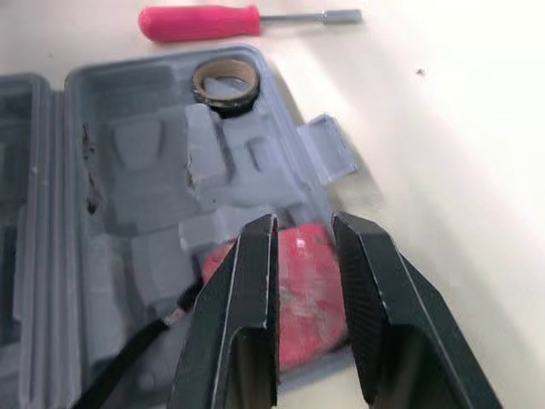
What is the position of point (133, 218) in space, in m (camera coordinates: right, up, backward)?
(-0.068, -0.007, -0.162)

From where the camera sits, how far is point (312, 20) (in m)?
0.267

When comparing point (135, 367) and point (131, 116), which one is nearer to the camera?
point (135, 367)

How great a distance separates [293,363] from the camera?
0.125 metres

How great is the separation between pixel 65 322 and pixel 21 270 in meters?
0.035

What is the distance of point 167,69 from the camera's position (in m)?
0.208

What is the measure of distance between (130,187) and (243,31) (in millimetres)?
145

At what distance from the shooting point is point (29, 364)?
0.406 ft

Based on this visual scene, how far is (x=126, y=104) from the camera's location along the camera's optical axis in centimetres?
19.9

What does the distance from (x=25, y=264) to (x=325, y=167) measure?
14.8cm

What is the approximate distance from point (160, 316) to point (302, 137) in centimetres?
11.9

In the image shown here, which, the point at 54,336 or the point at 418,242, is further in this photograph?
the point at 418,242

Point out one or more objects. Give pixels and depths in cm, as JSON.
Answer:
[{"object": "tape roll", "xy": [225, 83], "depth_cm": 21.2}, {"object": "red tape measure", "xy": [302, 290], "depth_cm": 13.8}]

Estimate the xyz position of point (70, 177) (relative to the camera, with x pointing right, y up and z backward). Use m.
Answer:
(-0.100, 0.013, -0.164)

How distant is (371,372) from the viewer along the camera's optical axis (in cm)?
6.7

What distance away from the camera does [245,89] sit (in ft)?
0.680

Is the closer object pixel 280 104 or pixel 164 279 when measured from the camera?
pixel 164 279

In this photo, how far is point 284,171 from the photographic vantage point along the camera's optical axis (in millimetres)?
181
